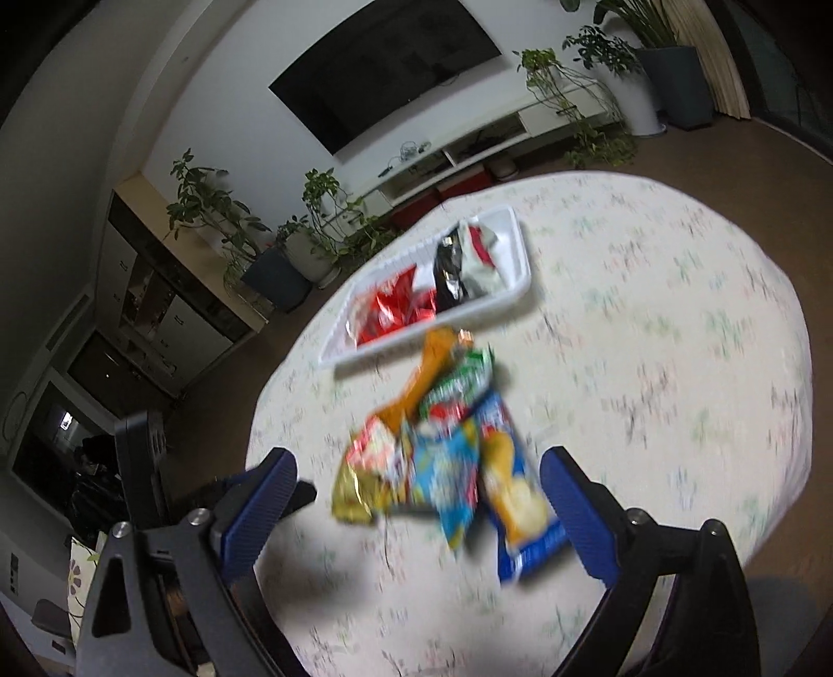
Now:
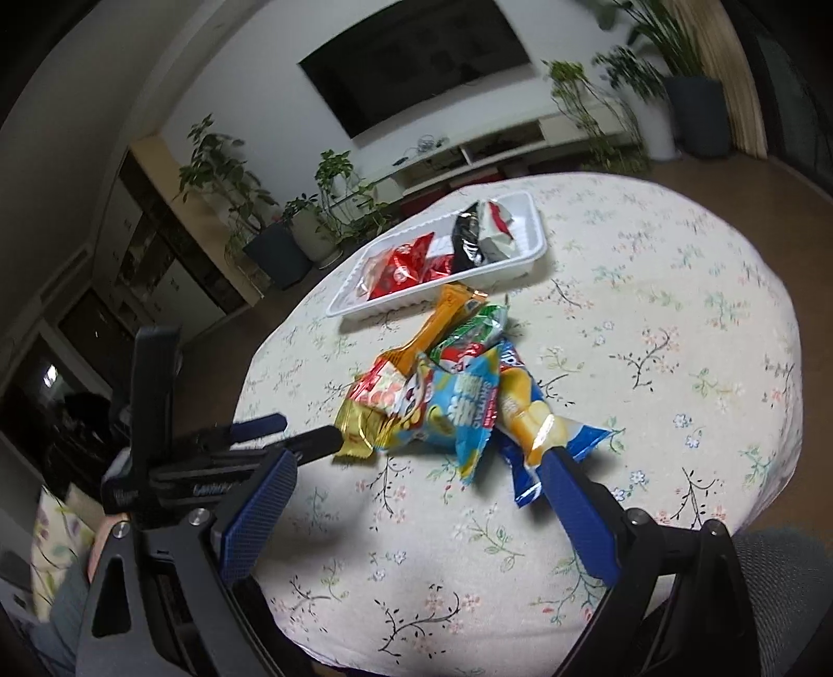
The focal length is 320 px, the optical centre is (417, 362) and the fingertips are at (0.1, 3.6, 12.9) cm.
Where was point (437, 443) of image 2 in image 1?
[429, 510]
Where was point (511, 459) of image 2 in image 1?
[498, 529]
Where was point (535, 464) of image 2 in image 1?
[515, 546]
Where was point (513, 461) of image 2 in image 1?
[499, 532]
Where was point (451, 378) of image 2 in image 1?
[429, 460]
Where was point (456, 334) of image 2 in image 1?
[443, 388]
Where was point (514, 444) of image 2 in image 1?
[498, 517]
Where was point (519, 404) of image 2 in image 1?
[500, 480]
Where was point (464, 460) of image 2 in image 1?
[450, 536]
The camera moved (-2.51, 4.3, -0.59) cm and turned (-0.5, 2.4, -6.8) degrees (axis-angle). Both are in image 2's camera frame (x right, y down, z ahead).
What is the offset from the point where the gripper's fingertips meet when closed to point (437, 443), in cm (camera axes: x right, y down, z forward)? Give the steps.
Same point in image 1: (429, 510)
Lens distortion: too large to triangulate
Depth by eye ~ 20.3 cm
Right of the camera ~ 1.4 cm
Down from the camera ~ 5.3 cm
Offset = (right, down, depth) - fingertips = (1.4, 5.3, 20.3) - (0.1, 3.6, 12.9) = (1.3, 1.7, 7.4) cm
Between the fingers? no
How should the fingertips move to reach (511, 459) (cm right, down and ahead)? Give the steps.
Same point in image 1: (498, 529)
Lens distortion: too large to triangulate
Depth by eye ~ 16.5 cm
Right of the camera ~ 5.2 cm
Down from the camera ~ 5.4 cm
Offset = (right, down, depth) - fingertips = (5.2, 5.4, 16.5) - (0.1, 3.6, 12.9) = (5.1, 1.8, 3.6) cm
Between the fingers? no
